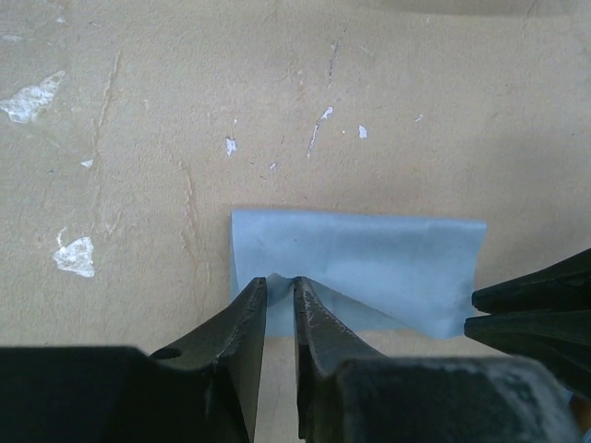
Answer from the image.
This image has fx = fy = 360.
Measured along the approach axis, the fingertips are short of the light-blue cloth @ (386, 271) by three centimetres.
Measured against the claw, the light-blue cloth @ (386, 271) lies right.
